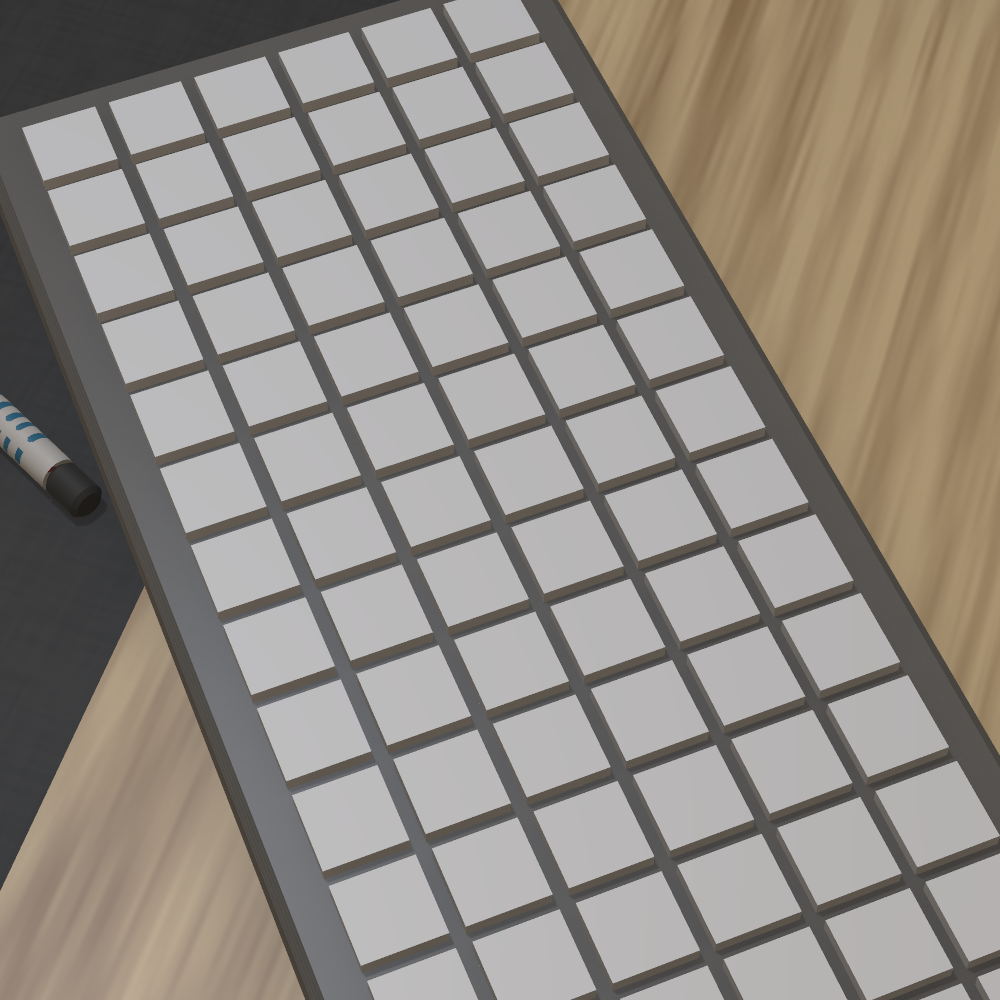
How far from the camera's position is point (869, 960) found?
1.448 feet

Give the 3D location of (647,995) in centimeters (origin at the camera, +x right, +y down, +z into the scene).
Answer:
(2.5, 8.3, 43.8)

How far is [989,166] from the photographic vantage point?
56.5 cm

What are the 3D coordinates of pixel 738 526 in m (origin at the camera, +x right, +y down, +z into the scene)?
(0.045, 0.005, 0.492)

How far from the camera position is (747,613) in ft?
1.577

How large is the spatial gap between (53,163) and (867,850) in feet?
0.734

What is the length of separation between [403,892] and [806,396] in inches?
5.63

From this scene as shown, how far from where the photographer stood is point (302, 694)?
1.548 feet

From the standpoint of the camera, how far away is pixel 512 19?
568mm

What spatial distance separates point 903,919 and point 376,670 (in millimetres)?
104

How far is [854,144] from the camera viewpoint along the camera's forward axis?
1.866 ft

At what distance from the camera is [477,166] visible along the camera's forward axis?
0.544 m

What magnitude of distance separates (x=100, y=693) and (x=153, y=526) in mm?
33

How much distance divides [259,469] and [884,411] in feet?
0.415

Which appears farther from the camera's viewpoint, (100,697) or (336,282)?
(336,282)

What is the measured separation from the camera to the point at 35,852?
0.473 meters

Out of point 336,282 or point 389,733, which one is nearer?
point 389,733

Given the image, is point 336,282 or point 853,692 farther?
point 336,282

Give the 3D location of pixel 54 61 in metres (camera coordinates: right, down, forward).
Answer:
(-0.100, -0.098, 0.588)

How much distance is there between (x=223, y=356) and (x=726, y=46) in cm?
14.5

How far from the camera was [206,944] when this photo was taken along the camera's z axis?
0.463m
